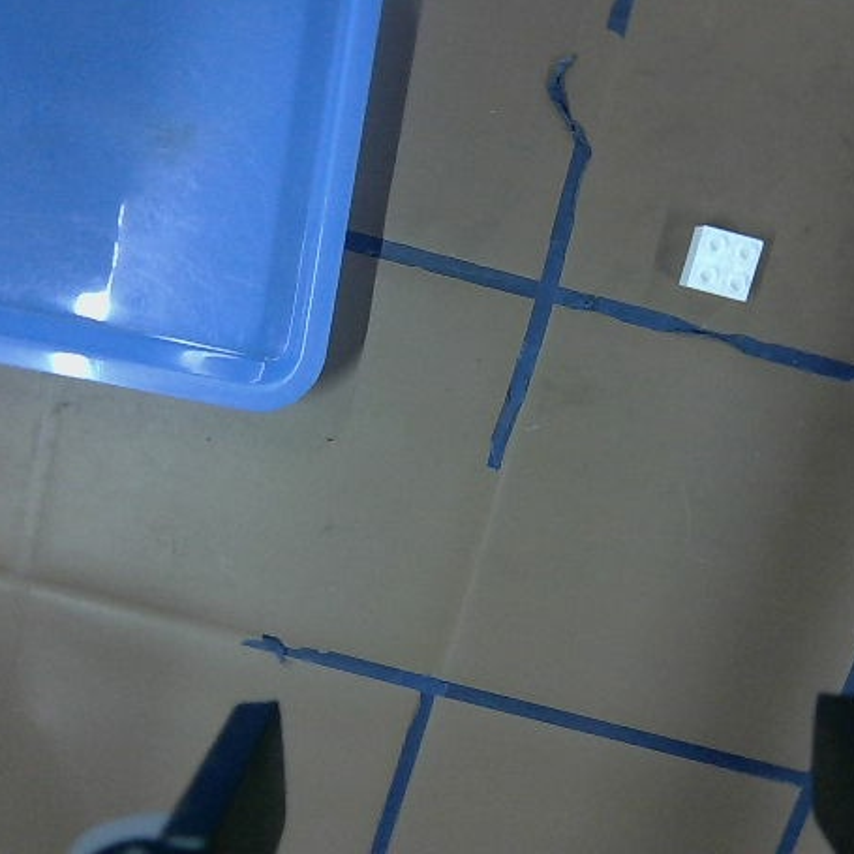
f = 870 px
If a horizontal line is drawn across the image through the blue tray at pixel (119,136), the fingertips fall below it.
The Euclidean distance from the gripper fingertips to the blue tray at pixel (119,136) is 398 millimeters.
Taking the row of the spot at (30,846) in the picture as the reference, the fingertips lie above it.
